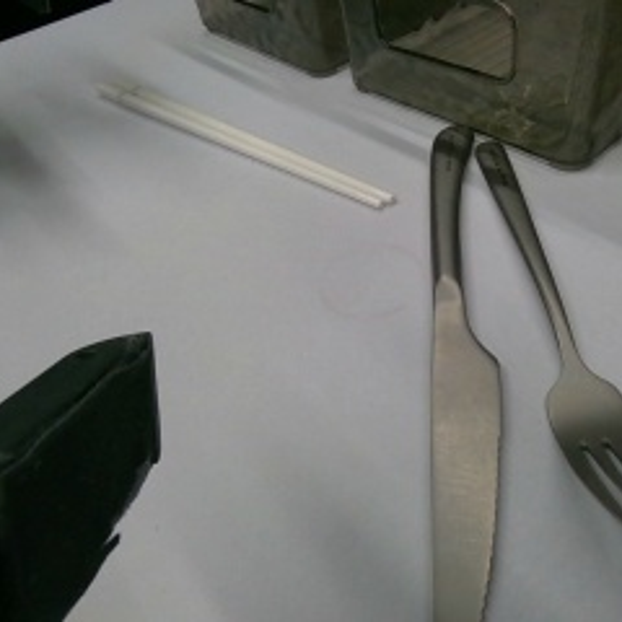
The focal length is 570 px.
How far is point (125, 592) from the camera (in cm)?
14.9
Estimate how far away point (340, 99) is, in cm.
31.4
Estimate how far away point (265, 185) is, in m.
0.268
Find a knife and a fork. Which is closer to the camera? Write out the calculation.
Knife: at (465, 364), depth ~ 18.0 cm
Fork: at (602, 436), depth ~ 15.5 cm
Compare the depths: 15.5 < 18.0
Closer: fork
